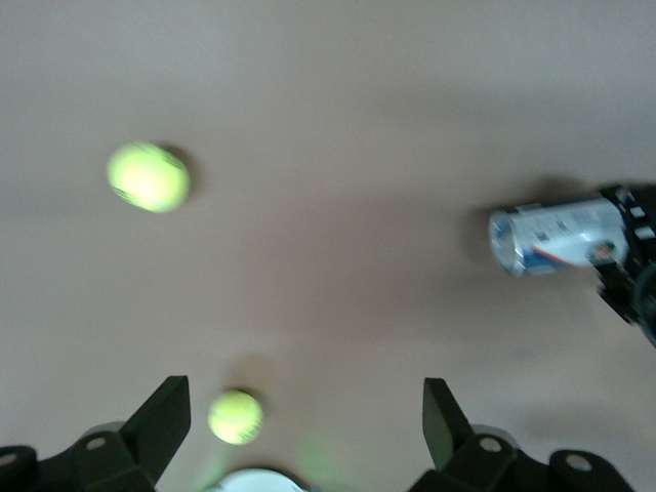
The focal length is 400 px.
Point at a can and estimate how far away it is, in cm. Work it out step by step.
Position in the image: (536, 238)
Edges: (553, 205), (562, 268)
Size in pixels = sqrt((562 - 553)**2 + (268 - 205)**2) = 64 px
True size ~ 6.8 cm
Depth = focal length * true size / size in pixels = 400 * 6.8 / 64 = 42.5 cm
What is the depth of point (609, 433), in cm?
64.4
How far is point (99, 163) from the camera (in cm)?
44.4
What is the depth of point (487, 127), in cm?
43.7
